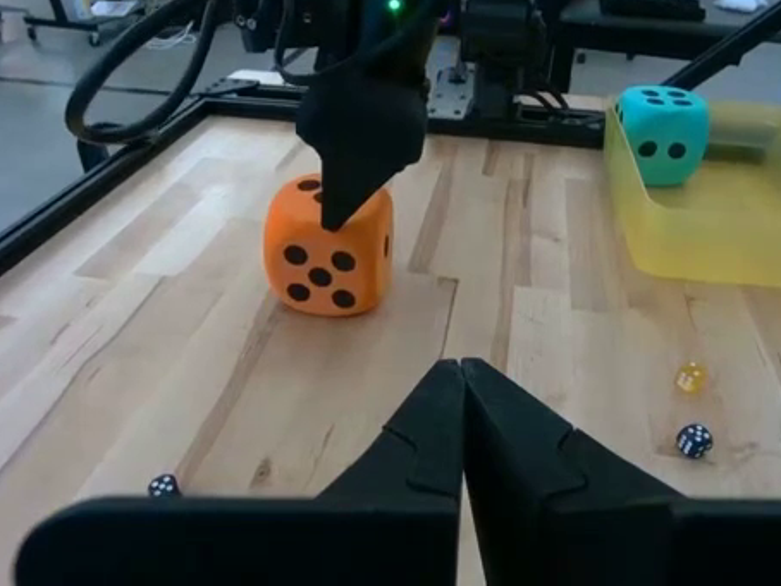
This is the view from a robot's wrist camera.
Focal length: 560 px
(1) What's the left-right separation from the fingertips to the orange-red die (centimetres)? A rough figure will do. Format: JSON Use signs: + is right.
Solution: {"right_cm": -7}
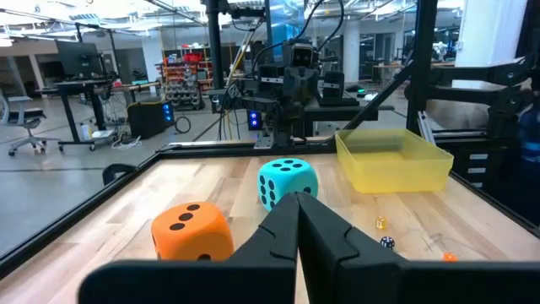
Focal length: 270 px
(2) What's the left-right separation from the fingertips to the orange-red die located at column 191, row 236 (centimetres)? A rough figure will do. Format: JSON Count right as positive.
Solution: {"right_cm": -10}
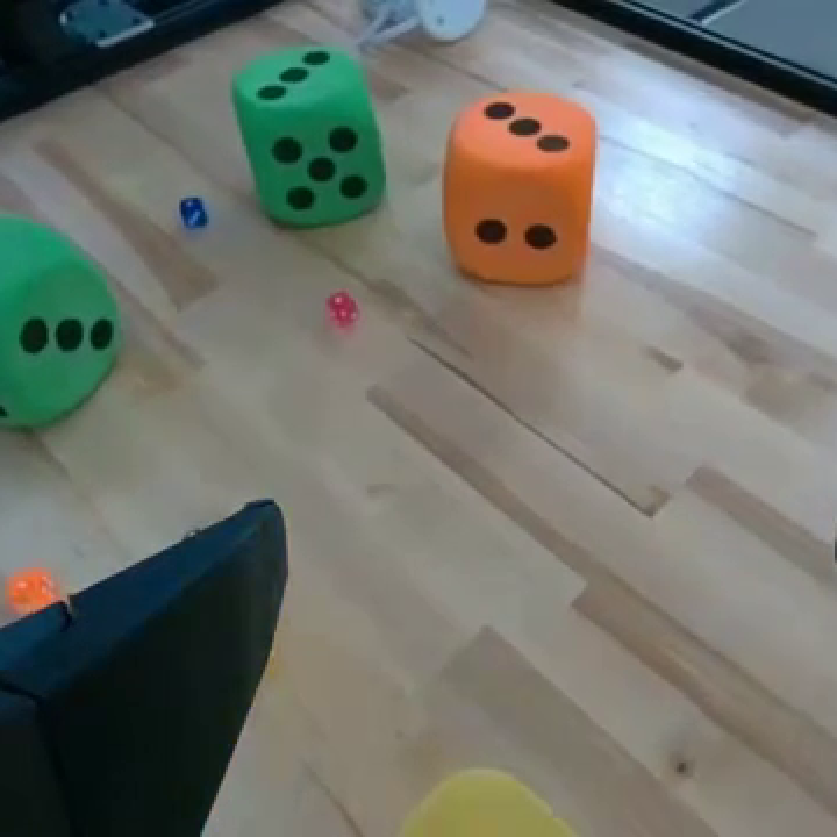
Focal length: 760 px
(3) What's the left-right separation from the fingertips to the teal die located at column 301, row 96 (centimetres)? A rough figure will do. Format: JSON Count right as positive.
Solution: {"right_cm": -13}
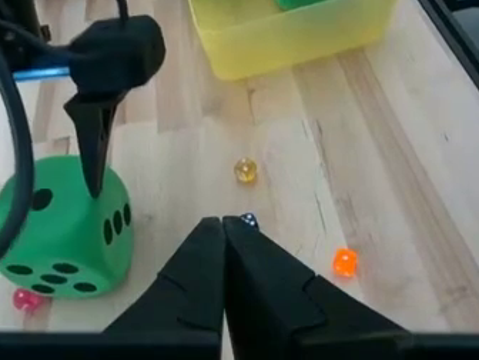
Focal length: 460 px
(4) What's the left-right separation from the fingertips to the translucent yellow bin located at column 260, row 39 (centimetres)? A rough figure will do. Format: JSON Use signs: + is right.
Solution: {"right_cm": 6}
